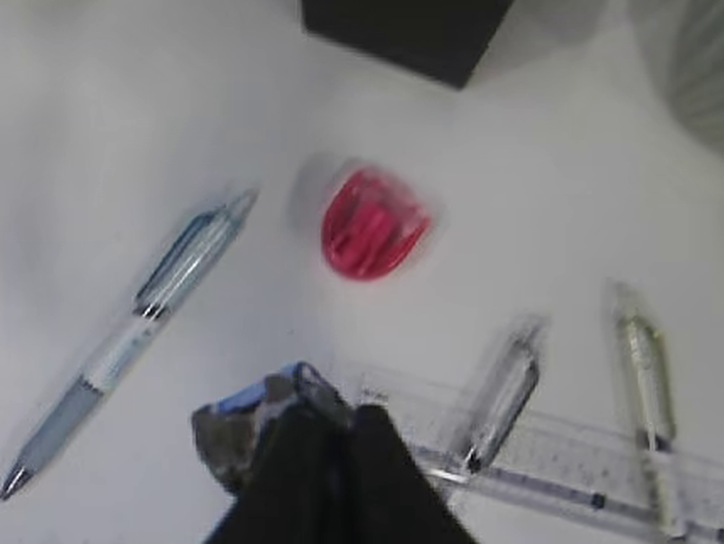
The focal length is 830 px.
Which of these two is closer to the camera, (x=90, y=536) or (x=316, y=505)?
(x=316, y=505)

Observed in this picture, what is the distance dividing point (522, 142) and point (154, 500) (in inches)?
8.14

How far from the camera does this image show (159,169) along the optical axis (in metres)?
0.335

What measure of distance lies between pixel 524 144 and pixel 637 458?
132 mm

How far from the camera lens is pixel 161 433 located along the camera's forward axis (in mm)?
333

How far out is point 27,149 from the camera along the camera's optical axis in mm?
334

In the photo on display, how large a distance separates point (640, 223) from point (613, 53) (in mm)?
70

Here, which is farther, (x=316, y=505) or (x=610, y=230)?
(x=610, y=230)

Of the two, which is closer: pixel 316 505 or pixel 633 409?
pixel 316 505

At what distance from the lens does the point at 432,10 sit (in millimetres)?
269

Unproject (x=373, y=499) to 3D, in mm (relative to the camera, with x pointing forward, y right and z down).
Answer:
(91, 1, 25)

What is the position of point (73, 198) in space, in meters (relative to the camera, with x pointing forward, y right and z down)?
(0.334, -0.117, -0.030)

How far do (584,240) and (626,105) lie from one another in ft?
0.188

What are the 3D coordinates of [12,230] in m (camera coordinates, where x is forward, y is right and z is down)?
(0.333, -0.142, -0.017)

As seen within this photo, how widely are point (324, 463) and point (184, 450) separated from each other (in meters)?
0.246

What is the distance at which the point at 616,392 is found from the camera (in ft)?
1.104

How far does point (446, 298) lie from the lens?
0.336m

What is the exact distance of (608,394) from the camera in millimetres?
337

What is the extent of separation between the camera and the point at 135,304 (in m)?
0.328

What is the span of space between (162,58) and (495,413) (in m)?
0.195

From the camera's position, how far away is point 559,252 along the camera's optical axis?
0.337 m
